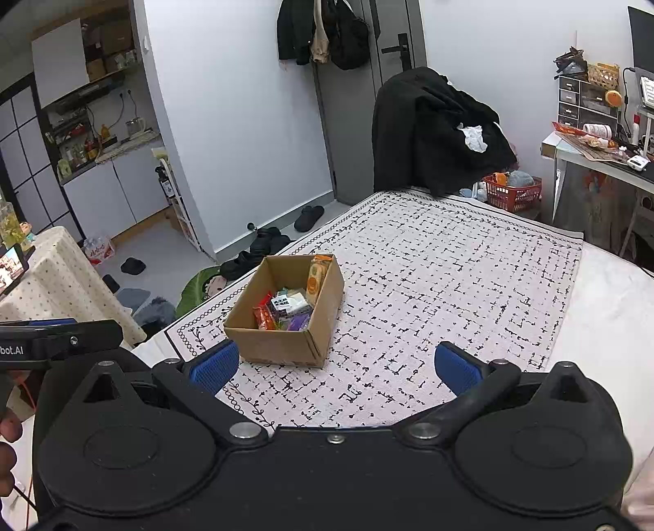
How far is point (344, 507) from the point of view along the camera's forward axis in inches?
1.47

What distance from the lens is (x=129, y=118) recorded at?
2.05 m

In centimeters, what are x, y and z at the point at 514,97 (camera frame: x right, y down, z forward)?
(66.1, -63.5, 85.3)

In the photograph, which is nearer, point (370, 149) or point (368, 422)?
point (368, 422)

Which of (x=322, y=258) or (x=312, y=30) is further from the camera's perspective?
(x=312, y=30)

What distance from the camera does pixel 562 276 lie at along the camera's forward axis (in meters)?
0.50

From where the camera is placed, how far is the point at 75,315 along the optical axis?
1.810 ft

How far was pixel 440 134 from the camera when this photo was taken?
2.591ft

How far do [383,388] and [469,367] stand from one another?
1.112ft

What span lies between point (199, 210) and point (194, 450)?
155.5 cm

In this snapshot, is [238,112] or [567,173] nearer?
[567,173]

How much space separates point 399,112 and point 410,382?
0.70m

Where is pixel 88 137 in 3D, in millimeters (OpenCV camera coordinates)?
(-2143, -1139, 1803)

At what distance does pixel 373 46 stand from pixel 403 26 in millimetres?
202

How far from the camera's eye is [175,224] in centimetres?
203.9

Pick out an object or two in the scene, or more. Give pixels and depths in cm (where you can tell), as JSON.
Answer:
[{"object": "cloth", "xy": [450, 286], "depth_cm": 55.4}, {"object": "box", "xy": [278, 345], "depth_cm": 44.1}, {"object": "snacks", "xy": [288, 309], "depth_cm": 51.4}, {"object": "orange pack", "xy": [317, 278]}]

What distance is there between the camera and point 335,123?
1.65m

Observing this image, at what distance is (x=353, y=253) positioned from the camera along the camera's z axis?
70.4 centimetres
